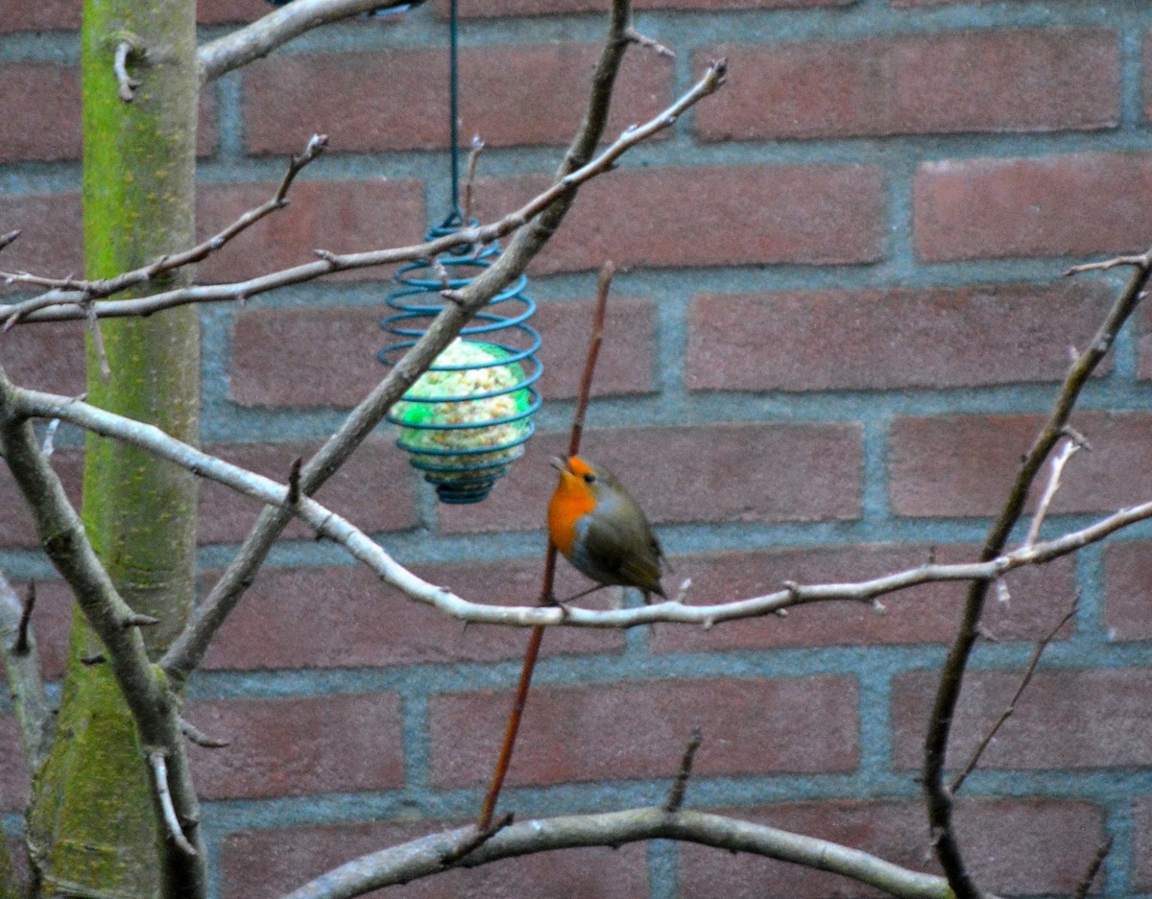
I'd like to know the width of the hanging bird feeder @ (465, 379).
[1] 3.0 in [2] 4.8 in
1
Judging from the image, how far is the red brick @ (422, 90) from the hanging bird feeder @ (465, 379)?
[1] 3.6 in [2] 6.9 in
2
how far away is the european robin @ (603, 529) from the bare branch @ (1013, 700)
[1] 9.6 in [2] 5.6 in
1
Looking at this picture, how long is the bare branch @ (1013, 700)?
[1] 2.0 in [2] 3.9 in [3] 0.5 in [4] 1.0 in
2
